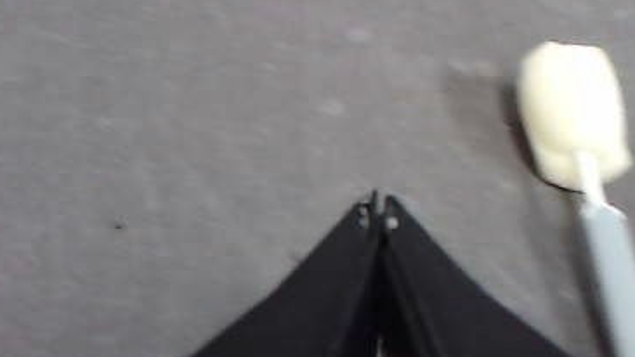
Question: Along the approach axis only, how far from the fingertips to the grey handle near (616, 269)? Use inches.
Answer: 7.4 inches

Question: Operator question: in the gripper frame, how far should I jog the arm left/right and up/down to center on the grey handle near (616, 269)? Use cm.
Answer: right: 10.9 centimetres; down: 14.2 centimetres

